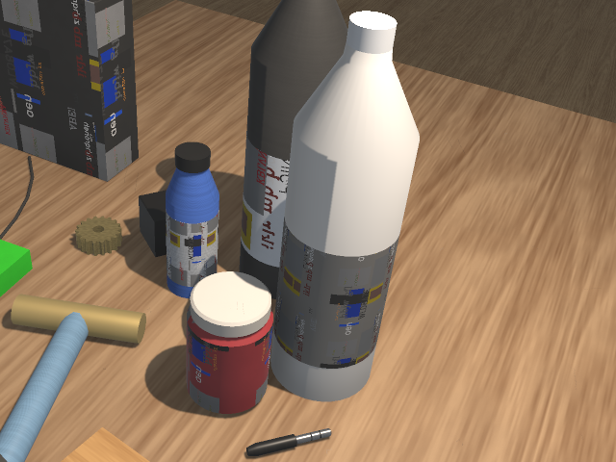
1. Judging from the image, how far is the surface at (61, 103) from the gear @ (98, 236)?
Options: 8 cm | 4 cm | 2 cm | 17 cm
17 cm
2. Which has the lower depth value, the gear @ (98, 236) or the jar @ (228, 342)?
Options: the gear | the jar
the jar
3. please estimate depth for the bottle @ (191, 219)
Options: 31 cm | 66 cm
66 cm
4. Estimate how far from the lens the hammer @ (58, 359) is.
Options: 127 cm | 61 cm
61 cm
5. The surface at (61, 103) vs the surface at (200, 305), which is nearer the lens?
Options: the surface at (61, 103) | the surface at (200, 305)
the surface at (200, 305)
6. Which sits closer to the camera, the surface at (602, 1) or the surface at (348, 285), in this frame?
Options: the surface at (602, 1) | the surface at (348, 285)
the surface at (348, 285)
